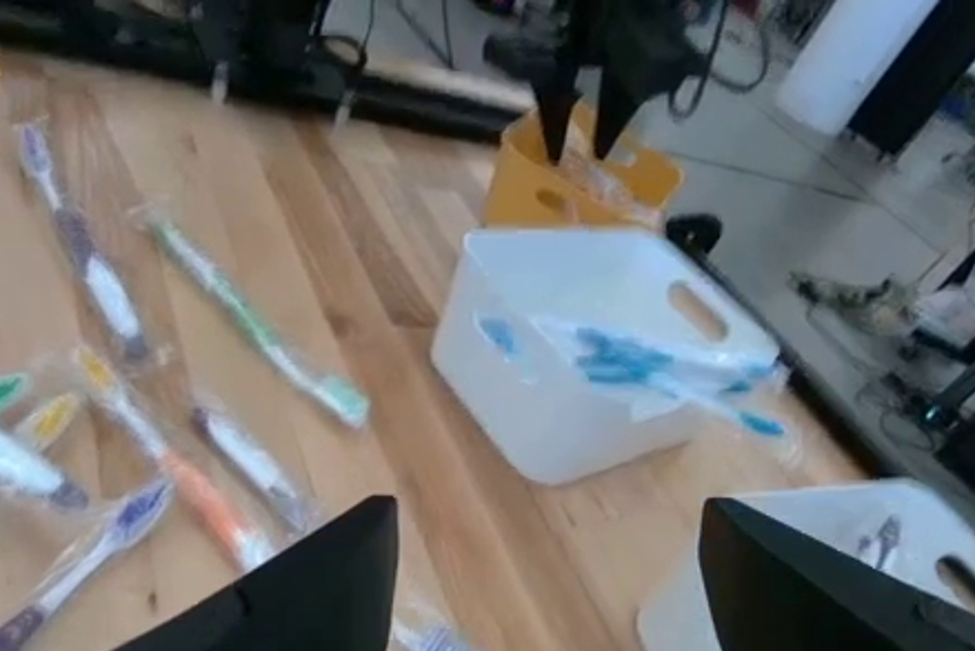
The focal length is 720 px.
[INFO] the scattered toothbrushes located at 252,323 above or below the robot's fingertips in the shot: above
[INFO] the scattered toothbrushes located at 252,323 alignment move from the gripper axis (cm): left: 13.8, down: 4.3
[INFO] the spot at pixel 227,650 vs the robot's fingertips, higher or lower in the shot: lower
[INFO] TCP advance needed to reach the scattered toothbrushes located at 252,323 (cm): 29.1
